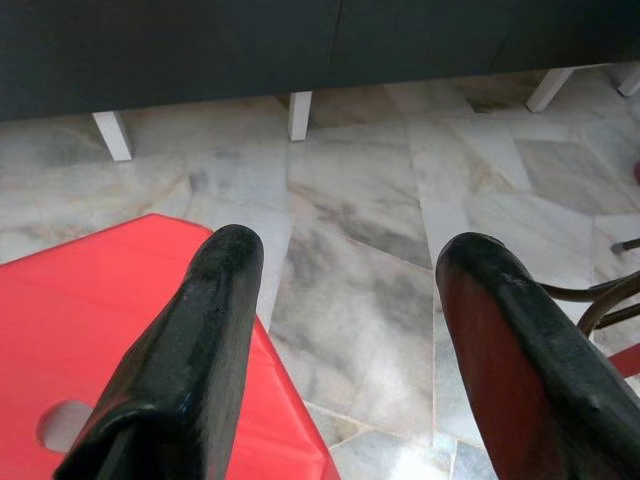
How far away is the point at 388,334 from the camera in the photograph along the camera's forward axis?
78.3 centimetres

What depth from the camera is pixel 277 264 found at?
32.58 inches

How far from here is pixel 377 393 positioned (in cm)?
72.4

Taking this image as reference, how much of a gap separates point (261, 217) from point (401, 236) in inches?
12.17

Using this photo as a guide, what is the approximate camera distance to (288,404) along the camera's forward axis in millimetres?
273

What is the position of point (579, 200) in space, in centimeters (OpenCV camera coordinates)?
(66.4, -10.3, 104.6)

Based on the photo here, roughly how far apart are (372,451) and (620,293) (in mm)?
440

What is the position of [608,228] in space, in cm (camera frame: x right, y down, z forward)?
(71.5, -3.0, 101.3)

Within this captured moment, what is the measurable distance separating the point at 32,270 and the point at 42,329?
49 mm

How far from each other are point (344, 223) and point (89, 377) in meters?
0.68

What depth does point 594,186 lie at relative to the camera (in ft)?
3.55

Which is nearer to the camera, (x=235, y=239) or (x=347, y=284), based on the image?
(x=235, y=239)

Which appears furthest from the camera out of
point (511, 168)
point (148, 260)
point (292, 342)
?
point (511, 168)

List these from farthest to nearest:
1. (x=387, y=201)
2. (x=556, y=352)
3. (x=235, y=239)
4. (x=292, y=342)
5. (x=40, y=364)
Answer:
(x=387, y=201) → (x=292, y=342) → (x=40, y=364) → (x=235, y=239) → (x=556, y=352)

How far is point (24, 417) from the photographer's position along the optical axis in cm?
24.7

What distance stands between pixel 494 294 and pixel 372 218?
847 mm

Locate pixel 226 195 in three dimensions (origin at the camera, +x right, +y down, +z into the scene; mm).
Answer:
(-210, -98, 893)

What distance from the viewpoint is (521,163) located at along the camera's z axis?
3.557 feet

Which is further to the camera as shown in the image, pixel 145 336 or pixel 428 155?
pixel 428 155

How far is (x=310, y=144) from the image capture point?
1001mm

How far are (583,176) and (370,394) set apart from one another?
852 mm

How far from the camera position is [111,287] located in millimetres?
297

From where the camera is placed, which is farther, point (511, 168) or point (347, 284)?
point (511, 168)
